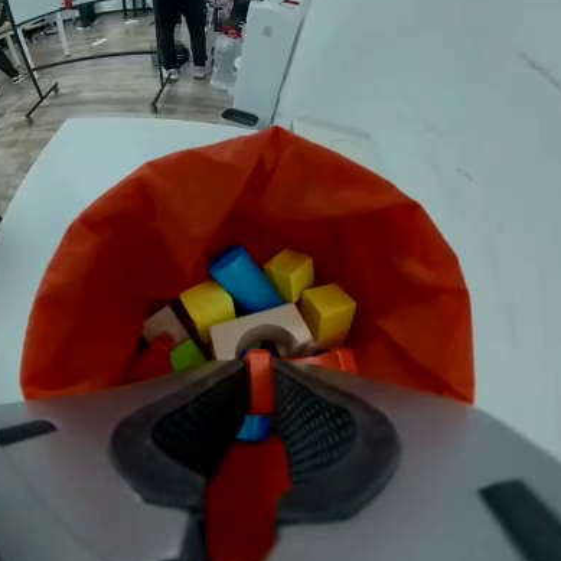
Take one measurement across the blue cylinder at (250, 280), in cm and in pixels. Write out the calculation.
Physical size ≈ 2.7 cm
Opposite edges: (232, 295), (261, 271)
Size in pixels = √((261 − 232)² + (295 − 271)²) = 38 px
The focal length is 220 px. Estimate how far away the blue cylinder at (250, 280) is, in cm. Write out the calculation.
Depth = focal length × physical size ÷ size in pixels = 220 × 2.7 ÷ 38 = 15.6 cm
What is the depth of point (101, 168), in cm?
28.2
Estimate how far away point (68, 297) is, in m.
0.07
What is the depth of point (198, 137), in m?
0.34
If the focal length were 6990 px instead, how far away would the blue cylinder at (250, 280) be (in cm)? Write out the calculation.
Depth = focal length × physical size ÷ size in pixels = 6990 × 2.7 ÷ 38 = 496.7 cm
